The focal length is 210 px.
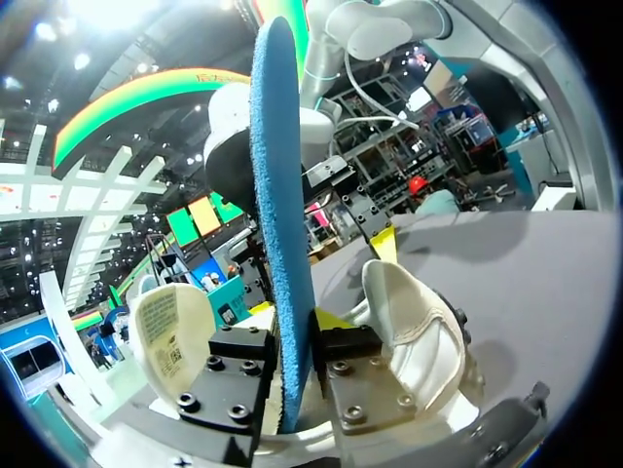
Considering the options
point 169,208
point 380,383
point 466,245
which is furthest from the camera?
point 169,208

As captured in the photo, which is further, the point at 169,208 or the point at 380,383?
the point at 169,208

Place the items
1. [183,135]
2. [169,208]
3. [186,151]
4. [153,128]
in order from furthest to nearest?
[169,208], [186,151], [183,135], [153,128]

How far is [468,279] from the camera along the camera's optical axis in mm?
183

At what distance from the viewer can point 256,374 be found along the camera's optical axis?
6.1 centimetres

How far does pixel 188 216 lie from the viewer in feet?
22.988

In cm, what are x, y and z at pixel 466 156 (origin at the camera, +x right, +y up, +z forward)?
(377.3, 177.5, 342.7)

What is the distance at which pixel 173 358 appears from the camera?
0.095 m

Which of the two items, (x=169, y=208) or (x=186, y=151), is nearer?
(x=186, y=151)

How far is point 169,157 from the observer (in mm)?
5070

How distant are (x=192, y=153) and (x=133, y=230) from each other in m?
3.573

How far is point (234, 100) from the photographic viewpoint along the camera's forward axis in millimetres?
235

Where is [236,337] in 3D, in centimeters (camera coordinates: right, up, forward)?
(-2.8, -4.4, 7.5)

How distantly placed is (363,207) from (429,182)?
8.969 feet

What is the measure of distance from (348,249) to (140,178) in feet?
20.049

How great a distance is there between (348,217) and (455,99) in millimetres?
5951

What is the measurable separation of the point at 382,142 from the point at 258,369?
255.2cm

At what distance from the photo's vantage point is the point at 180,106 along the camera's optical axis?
11.168 ft

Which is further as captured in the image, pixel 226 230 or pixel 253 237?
pixel 226 230

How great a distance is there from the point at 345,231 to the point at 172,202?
7043 millimetres

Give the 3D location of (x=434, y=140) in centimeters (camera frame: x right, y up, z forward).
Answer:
(163.0, 115.0, 201.1)

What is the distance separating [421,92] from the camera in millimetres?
4535

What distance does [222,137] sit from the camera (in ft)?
0.396
